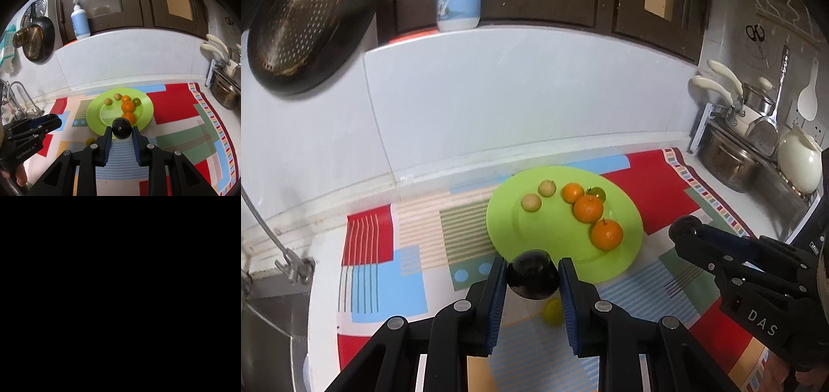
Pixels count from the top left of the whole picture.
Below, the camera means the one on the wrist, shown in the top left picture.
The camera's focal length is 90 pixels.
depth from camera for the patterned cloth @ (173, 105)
approximately 29.0 cm
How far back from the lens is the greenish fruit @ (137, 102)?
approximately 29.5 cm
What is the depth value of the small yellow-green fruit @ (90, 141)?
approximately 21.0 cm
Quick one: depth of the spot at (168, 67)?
approximately 33.1 cm
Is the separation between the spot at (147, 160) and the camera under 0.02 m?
no
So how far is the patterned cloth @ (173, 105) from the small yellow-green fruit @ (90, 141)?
approximately 28.4 cm
